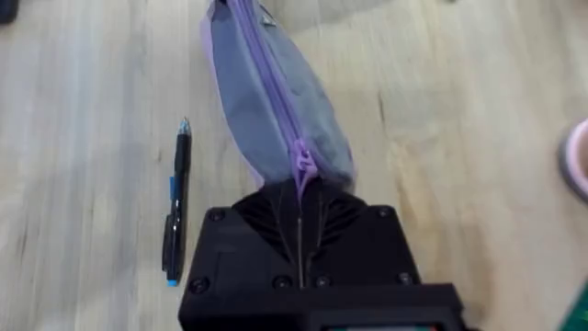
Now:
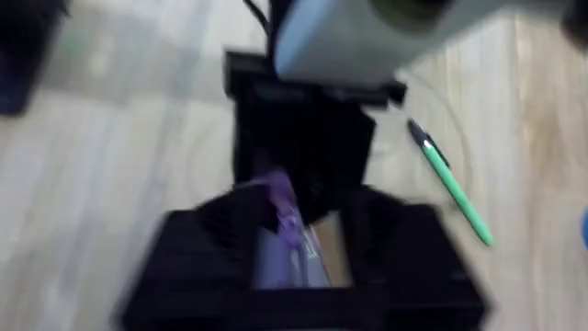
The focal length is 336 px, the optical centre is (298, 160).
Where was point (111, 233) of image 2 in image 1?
[109, 85]
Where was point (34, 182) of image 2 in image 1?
[35, 66]
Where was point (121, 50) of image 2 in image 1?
out of view
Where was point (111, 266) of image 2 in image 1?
[115, 109]
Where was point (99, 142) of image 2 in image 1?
[80, 21]
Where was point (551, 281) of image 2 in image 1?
[528, 15]
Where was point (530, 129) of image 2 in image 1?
out of view
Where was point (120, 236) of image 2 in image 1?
[117, 86]
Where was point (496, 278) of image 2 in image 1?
[471, 27]
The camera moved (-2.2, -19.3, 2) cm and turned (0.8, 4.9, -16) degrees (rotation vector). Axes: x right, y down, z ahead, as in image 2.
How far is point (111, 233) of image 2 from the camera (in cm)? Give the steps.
Same point in image 1: (109, 85)
Lens distortion: small
With the camera's turn undone = (109, 85) rotated by (-0.8, -4.9, 16) degrees = (100, 31)
Parallax in y = 31 - 233 = -202 px
Pixels from centre = 31 - 160 = -129 px
Depth = (focal length * move down - pixels from centre * move ahead) / parallax = (336 * (-19.3) - (-129) * 2) / (-202) = (-6484.8 - (-258)) / (-202) = -6226.8 / (-202) = 30.8 cm
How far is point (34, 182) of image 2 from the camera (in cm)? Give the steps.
Same point in image 1: (35, 66)
Lens distortion: small
With the camera's turn undone = (35, 66) rotated by (-0.8, -4.9, 16) degrees = (26, -13)
Parallax in y = -13 - 182 = -195 px
Pixels from centre = -13 - 160 = -173 px
Depth = (focal length * move down - pixels from centre * move ahead) / parallax = (336 * (-19.3) - (-173) * 2) / (-195) = (-6484.8 - (-346)) / (-195) = -6138.8 / (-195) = 31.5 cm
